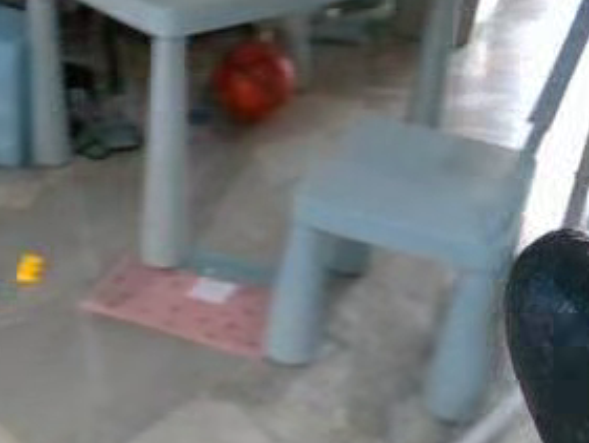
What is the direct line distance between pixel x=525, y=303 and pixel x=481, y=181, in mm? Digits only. 1118
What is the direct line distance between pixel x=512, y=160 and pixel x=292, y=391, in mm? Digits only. 446
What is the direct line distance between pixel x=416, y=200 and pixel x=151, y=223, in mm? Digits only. 464
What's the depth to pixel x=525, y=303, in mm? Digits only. 101
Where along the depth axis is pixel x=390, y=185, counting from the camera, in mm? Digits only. 1175
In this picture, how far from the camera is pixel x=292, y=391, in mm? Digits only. 1219
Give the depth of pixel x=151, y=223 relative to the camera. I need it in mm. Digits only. 1394
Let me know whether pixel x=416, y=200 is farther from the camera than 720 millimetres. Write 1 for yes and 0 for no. 1
